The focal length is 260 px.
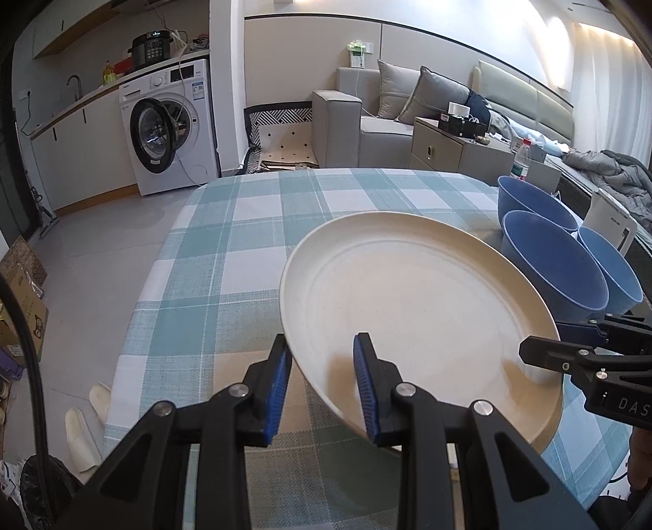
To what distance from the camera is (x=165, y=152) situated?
1115 millimetres

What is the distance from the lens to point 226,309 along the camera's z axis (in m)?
0.245

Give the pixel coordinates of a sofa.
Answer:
(368, 116)

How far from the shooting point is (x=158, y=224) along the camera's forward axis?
1195mm

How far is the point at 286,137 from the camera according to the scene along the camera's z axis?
190.2 centimetres

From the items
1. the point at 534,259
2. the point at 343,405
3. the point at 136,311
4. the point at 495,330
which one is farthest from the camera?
the point at 534,259

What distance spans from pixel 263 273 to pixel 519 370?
10.31 inches

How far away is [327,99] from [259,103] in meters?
0.865

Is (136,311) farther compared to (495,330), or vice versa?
(136,311)

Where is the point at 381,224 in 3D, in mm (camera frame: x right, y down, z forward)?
(45, -33, 209)

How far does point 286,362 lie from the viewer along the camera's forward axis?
100 mm

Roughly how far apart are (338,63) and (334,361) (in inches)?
83.71

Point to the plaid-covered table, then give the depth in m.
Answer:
(242, 247), 0.321 m

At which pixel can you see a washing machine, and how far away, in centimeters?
[170, 128], 101.2 centimeters

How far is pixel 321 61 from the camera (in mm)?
1515

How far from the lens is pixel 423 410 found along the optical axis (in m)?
0.064

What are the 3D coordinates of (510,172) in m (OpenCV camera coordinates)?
(0.753, -0.385, 0.812)

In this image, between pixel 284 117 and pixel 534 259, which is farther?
pixel 284 117

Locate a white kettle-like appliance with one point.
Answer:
(609, 221)

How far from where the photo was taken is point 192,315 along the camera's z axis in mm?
236

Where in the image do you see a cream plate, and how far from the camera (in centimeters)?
(415, 297), 17.2 centimeters

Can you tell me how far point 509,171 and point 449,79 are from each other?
953mm
